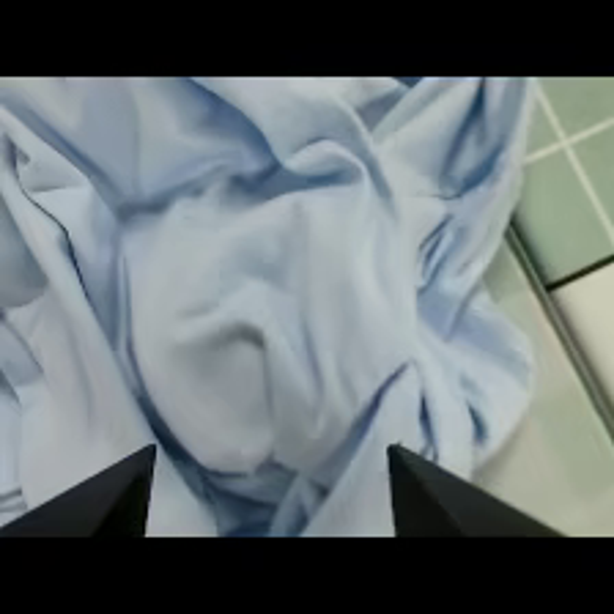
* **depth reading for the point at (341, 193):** 265 mm
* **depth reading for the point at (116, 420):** 252 mm
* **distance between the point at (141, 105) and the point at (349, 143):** 89 mm
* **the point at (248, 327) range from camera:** 254 mm
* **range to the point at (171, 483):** 249 mm
